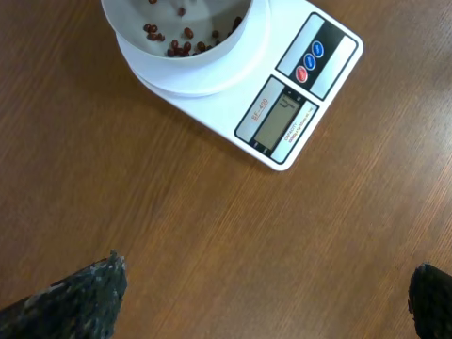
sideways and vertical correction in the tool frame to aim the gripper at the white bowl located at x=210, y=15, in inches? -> left by 2 inches, up by 3 inches
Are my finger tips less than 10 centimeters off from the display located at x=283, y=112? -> nope
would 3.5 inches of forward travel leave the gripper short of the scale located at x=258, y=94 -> yep
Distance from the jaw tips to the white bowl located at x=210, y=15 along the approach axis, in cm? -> 24 centimeters
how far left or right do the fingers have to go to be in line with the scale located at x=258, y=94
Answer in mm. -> left by 13 millimeters
